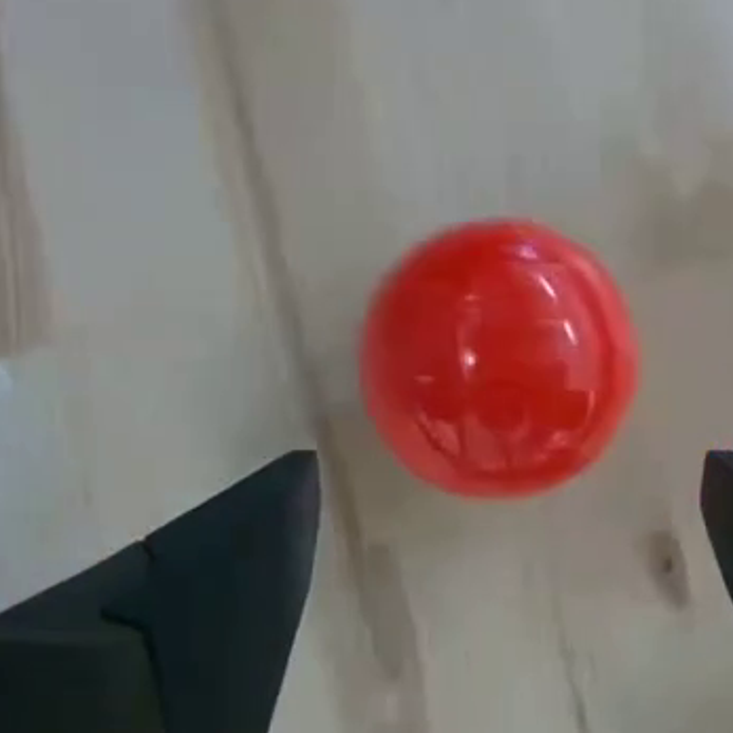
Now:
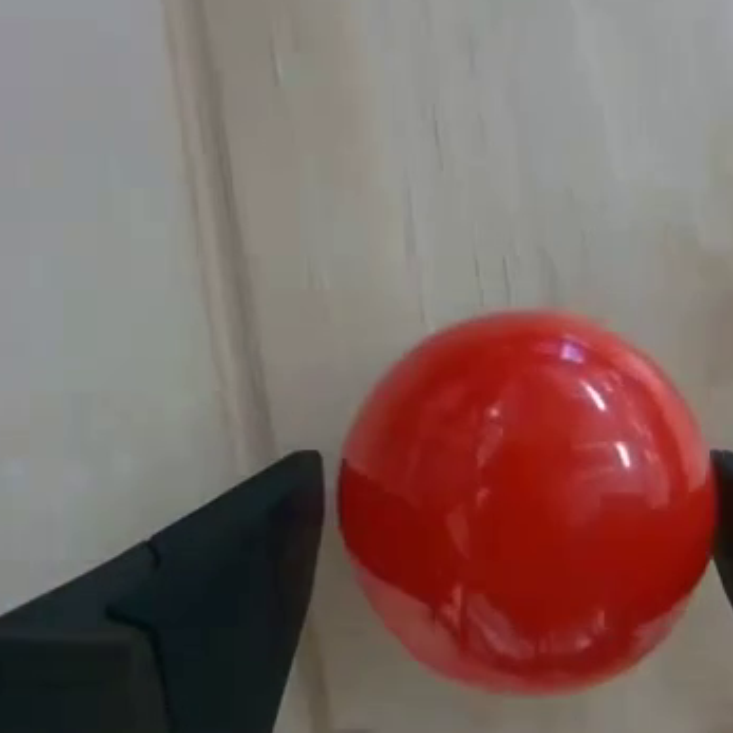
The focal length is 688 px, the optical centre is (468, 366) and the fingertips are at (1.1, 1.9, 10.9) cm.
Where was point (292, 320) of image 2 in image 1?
[311, 236]
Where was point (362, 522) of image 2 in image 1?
[379, 389]
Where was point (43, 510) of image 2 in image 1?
[127, 395]
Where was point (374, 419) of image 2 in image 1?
[381, 311]
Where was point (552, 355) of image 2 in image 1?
[513, 254]
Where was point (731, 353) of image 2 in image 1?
[669, 245]
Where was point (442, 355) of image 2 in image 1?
[430, 258]
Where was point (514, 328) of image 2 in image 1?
[483, 234]
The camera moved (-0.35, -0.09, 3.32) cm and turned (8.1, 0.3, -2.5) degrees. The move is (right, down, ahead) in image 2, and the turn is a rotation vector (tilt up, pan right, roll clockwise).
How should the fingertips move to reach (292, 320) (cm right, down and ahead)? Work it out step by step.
Match in image 1: (311, 236)
Lens distortion: small
With the camera's turn undone = (311, 236) rotated by (-8.1, -0.3, 2.5) degrees = (314, 328)
Parallax in x = 314 − 292 = 22 px
Pixels from centre = 314 − 468 = -154 px
Depth = (focal length × move right − pixels from centre × move ahead) / parallax = (688 × (-0.35) − (-154) × 3.32) / 22 = (-240.8 − (-511.28)) / 22 = 270.48 / 22 = 12.3 cm
Right of the camera = (x − centre x) × depth / focal length = (292 − 468) × 12.3 / 688 = -3.1 cm
Down from the camera = (y − centre y) × depth / focal length = (320 − 366) × 12.3 / 688 = -0.8 cm
Offset = (right, down, depth) − fingertips = (-3.1, -0.8, 12.3) − (1.1, 1.9, 10.9) = (-4.2, -2.7, 1.4) cm
Would the fingertips close on that exact spot? no
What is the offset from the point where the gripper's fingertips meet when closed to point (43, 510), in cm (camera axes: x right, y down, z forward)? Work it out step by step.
Match in image 1: (127, 395)
Lens distortion: small
With the camera's turn undone = (127, 395) rotated by (-8.1, -0.3, 2.5) degrees = (114, 478)
Parallax in x = 114 − 43 = 71 px
Pixels from centre = 114 − 468 = -354 px
Depth = (focal length × move right − pixels from centre × move ahead) / parallax = (688 × (-0.35) − (-354) × 3.32) / 71 = (-240.8 − (-1175.28)) / 71 = 934.48 / 71 = 13.2 cm
Right of the camera ≈ -8.3 cm
Down from the camera ≈ 2.8 cm
Offset = (right, down, depth) − fingertips = (-8.3, 2.8, 13.2) − (1.1, 1.9, 10.9) = (-9.4, 0.9, 2.3) cm
Would the fingertips close on that exact spot? no
